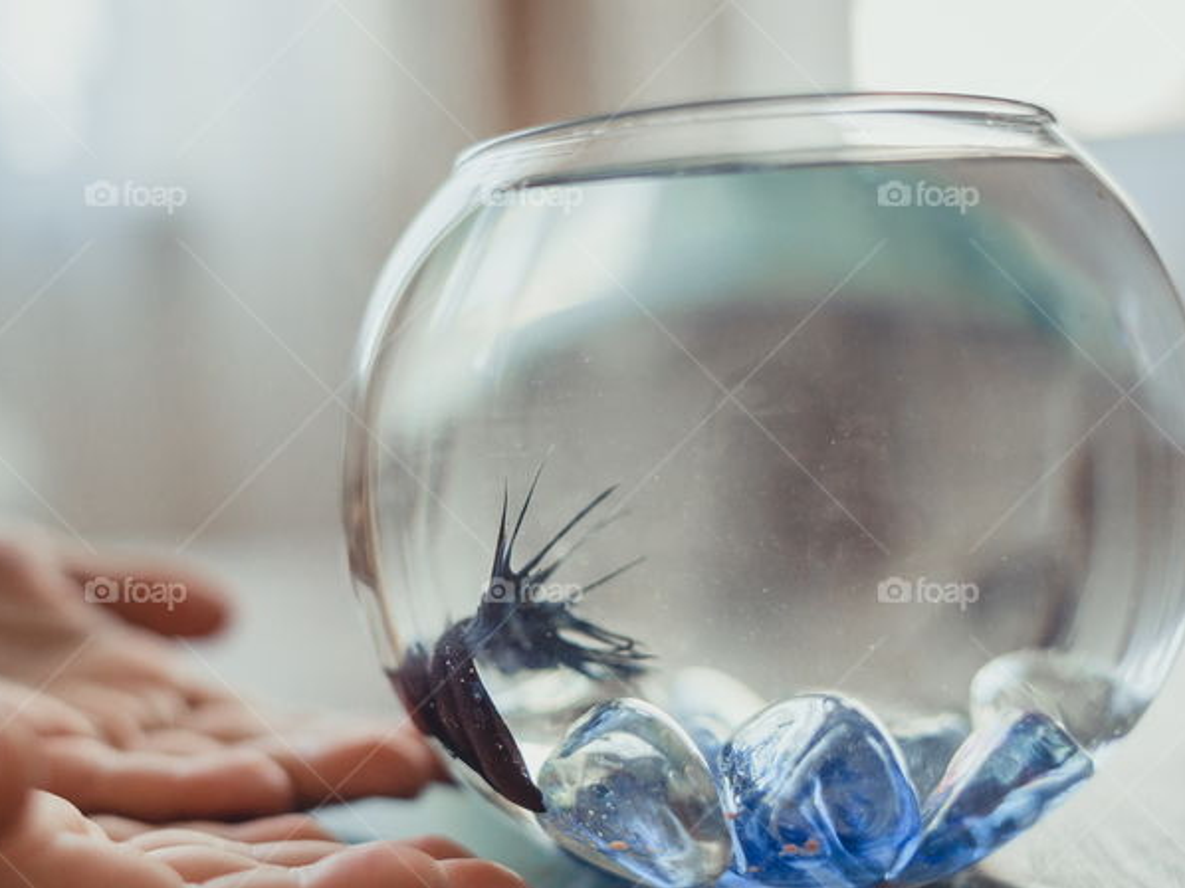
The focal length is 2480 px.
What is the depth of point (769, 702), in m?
0.371
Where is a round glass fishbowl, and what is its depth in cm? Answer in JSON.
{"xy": [779, 482], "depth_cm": 36.3}
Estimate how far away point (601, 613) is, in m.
0.370
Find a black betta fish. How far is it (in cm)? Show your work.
Position in the image: (510, 647)
Edges: (454, 754), (613, 488)
Size in pixels = √((613 - 454)² + (754 - 488)²) = 310 px
True size ≈ 4.7 cm
Depth = focal length × true size / size in pixels = 2480 × 4.7 / 310 = 37.6 cm
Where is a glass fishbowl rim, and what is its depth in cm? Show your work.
Position in the image: (763, 110)
Edges: (460, 151), (1043, 110)
Size in pixels = √((1043 - 460)² + (151 - 110)²) = 584 px
True size ≈ 8.8 cm
Depth = focal length × true size / size in pixels = 2480 × 8.8 / 584 = 37.4 cm
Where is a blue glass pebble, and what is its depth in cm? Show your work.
Position in the image: (817, 795)
Edges: (757, 716), (880, 881)
Size in pixels = √((880 - 757)² + (881 - 716)²) = 206 px
True size ≈ 3.0 cm
Depth = focal length × true size / size in pixels = 2480 × 3.0 / 206 = 36.1 cm
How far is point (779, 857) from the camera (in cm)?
37.1
